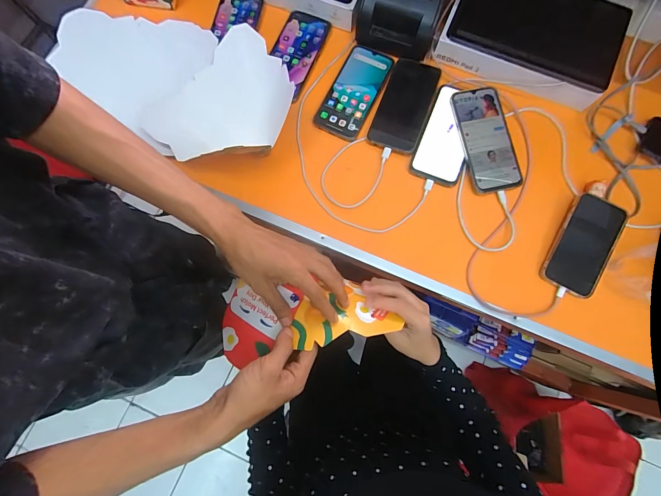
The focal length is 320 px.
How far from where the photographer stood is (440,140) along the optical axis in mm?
516

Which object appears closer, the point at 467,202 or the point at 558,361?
the point at 467,202

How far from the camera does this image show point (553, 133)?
519mm

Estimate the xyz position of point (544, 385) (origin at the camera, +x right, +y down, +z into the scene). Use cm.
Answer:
(85.0, 54.7, 125.9)

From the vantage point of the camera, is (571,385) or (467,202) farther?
(571,385)

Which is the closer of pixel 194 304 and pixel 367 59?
pixel 194 304

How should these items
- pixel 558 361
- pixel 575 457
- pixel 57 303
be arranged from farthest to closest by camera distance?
pixel 575 457 > pixel 558 361 > pixel 57 303

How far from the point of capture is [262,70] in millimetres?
492

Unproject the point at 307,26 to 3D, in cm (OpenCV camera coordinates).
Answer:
(-4.1, -39.6, 56.7)

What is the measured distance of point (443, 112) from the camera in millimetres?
520

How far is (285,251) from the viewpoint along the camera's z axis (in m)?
0.34

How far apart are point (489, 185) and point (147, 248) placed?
0.51 meters

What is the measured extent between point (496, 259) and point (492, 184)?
11.8 centimetres

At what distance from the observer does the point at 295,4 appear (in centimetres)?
57.8

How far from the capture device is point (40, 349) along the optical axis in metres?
0.26

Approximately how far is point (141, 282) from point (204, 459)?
48.19 inches

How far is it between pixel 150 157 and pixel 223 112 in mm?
200

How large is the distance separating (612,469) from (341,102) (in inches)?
51.81

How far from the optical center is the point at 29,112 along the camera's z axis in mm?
257

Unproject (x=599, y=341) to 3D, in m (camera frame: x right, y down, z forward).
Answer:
(0.386, 0.134, 0.455)

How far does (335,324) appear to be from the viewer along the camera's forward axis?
0.36 m

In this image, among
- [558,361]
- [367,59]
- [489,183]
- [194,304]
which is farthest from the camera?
[558,361]

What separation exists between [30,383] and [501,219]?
57.2 centimetres
